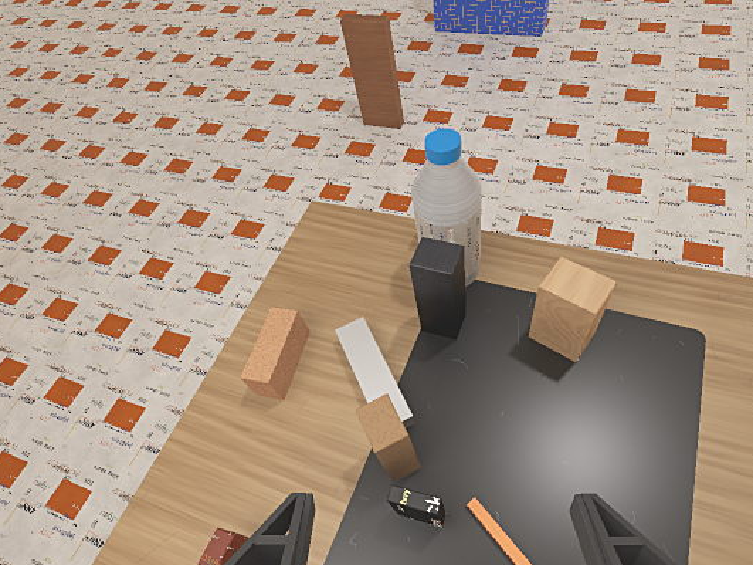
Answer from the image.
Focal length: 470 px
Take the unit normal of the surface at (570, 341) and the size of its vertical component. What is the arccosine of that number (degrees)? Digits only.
90
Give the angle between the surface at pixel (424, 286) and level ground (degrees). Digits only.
90
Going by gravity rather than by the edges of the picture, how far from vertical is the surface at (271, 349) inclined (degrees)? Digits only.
89
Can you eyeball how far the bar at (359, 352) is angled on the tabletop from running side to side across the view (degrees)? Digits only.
67
